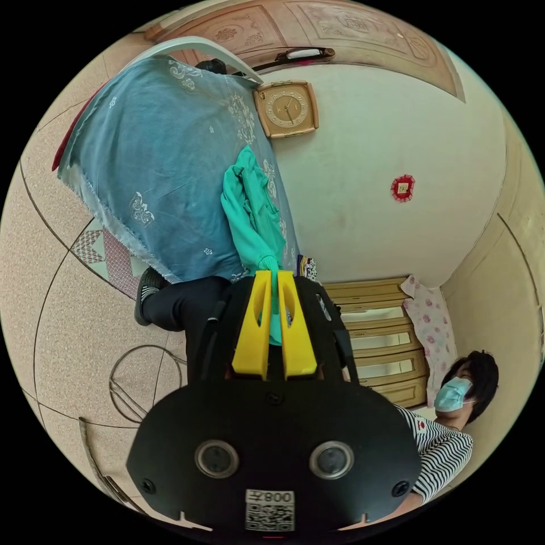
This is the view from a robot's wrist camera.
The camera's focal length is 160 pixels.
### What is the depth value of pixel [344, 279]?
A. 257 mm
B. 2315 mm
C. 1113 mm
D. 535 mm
B.

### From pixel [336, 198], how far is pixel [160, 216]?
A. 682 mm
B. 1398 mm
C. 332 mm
B.

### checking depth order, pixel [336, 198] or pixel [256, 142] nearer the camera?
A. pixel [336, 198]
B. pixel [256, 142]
B.

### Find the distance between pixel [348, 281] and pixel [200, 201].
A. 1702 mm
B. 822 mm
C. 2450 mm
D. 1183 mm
C.

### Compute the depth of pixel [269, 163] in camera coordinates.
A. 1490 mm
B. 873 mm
B.

